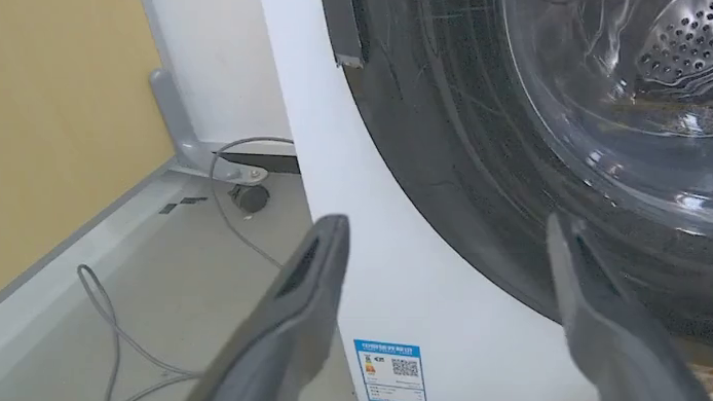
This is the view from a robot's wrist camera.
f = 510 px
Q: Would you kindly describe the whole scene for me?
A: A gripper's two dark fingers reach in from the bottom of the view towards the front of a white washing machine with a large round door. To the left, a loose grey cable lies on a pale floor beside a yellowish panel. A blue and white label with a QR code is stuck low on the machine's front.
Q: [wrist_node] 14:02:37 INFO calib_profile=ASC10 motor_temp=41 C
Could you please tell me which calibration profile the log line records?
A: It is ASC10.
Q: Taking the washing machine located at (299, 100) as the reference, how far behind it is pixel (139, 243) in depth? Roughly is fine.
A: ~639mm
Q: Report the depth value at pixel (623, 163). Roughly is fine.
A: ~339mm
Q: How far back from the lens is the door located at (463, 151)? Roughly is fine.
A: ~328mm
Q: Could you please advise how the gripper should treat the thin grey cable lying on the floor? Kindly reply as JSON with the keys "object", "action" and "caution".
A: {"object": "thin grey cable", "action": "grasp a loose section gently and lift it slowly", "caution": "avoid pulling hard, as the far end may be attached to something"}
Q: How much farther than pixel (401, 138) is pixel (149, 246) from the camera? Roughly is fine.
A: ~662mm
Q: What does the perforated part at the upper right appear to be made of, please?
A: Shiny metal, it seems.
